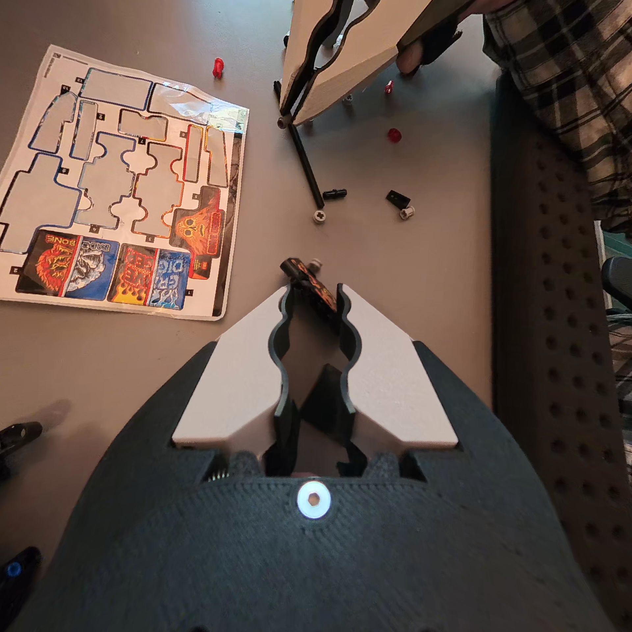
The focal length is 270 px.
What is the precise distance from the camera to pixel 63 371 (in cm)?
11.7

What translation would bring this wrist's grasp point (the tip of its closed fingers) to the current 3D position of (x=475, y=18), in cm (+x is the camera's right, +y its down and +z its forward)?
(16.8, -29.7, 12.7)

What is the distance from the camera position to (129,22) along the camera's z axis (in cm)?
16.2

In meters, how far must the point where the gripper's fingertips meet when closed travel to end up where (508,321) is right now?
0.141

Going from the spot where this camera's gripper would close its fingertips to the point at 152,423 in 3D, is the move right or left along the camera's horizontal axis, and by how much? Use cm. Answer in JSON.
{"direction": "left", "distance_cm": 4.1}

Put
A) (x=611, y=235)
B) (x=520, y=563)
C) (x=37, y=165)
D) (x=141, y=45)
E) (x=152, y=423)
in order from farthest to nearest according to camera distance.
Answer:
(x=611, y=235)
(x=141, y=45)
(x=37, y=165)
(x=152, y=423)
(x=520, y=563)

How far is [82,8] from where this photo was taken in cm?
15.5

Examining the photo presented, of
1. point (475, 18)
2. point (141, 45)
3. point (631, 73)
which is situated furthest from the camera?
point (475, 18)

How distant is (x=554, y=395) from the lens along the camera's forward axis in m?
0.171

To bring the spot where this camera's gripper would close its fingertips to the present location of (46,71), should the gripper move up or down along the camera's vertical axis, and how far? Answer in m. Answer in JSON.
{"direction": "up", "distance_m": 0.115}

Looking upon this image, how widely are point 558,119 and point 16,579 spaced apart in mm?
411

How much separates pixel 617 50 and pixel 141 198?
1.046 feet

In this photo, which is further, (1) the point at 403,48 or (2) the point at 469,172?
(2) the point at 469,172

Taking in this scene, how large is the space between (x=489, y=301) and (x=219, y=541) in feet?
0.722

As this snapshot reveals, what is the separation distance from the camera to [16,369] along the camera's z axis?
0.113 m

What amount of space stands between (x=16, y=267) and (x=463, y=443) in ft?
0.607

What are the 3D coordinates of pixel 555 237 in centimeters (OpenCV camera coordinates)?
(18.5, -6.1, 20.5)

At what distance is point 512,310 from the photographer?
0.188m

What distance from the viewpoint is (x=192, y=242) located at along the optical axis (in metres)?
0.145

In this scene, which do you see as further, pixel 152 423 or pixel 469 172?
pixel 469 172

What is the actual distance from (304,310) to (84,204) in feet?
0.406

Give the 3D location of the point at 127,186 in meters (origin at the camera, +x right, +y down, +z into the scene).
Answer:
(-0.101, -0.069, 0.141)

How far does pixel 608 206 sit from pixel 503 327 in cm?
21.3

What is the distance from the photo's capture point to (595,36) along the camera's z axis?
174 mm

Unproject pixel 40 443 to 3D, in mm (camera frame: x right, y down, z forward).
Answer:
(-114, 53, 110)

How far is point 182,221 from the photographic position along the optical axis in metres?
0.146

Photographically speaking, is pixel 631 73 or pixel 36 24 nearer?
pixel 36 24
